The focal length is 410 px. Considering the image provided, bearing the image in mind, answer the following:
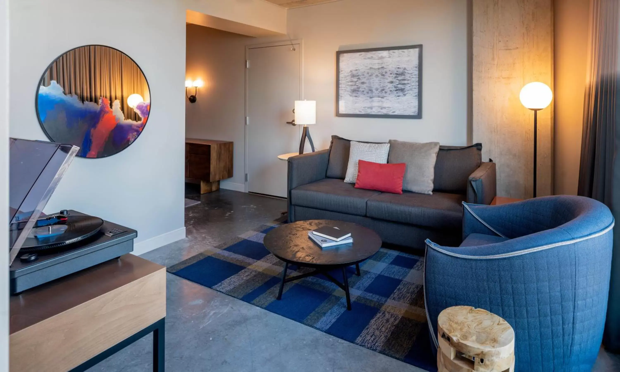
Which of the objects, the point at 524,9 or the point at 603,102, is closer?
the point at 603,102

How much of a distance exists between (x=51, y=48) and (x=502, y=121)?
358 centimetres

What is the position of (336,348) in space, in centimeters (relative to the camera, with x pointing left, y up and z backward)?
(-13, -82, -204)

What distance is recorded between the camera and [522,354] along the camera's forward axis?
1.61 m

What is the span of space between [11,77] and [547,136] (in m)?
3.99

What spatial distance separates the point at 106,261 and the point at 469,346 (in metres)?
1.01

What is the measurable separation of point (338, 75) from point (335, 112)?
1.37ft

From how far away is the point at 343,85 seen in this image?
4.66 meters

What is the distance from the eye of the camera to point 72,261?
1.07 m

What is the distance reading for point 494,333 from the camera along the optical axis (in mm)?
1039

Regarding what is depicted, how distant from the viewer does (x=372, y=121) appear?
454cm

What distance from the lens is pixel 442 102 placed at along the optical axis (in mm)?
4113

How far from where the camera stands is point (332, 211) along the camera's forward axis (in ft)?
12.1

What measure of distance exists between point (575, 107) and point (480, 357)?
8.46 ft

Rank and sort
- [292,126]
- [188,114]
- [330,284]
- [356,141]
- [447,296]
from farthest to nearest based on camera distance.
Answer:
[188,114], [292,126], [356,141], [330,284], [447,296]

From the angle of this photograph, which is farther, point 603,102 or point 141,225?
point 141,225

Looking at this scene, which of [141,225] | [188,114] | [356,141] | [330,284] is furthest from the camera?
[188,114]

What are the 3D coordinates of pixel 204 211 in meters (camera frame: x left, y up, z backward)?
(1.23, -0.30, -4.71)

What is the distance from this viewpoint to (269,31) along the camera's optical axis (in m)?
4.82

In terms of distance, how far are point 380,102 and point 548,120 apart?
1.64 m

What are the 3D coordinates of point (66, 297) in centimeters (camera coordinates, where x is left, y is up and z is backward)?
(59, -27, -99)

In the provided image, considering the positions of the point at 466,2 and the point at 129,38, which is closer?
the point at 129,38

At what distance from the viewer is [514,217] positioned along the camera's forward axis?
2.28 metres
